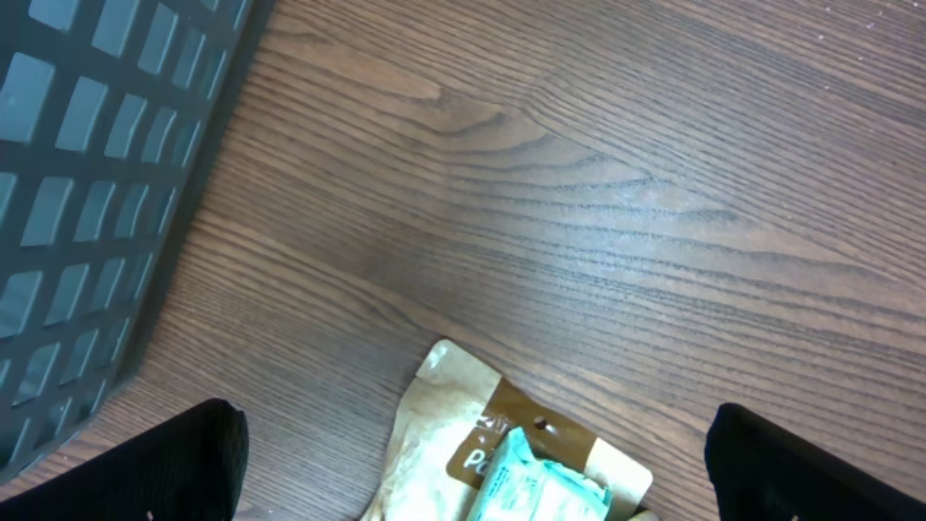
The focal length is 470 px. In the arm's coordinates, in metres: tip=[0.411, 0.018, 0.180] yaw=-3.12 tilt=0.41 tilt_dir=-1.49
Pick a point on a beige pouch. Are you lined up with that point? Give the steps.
Beige pouch: at (465, 405)
Spot straight below the gripper: (471, 304)
Error right in the picture: about -0.003 m
Error up in the picture: about -0.056 m
Picture right, in the arm's axes = (cos(yaw), sin(yaw)) = (cos(-3.12), sin(-3.12)) = (-1.000, -0.022)
Picture up, in the arm's axes = (-sin(yaw), cos(yaw)) = (0.022, -1.000)
Move = error right * picture right + error up * picture up = -0.003 * (-1.000, -0.022) + (-0.056) * (0.022, -1.000) = (0.002, 0.056) m
Goal = tip + move = (0.411, 0.018) + (0.002, 0.056) = (0.413, 0.074) m
Distance to move = sqrt(0.002^2 + 0.056^2) = 0.056 m
Lined up (within 0.02 m)? 0.056 >= 0.02, so no
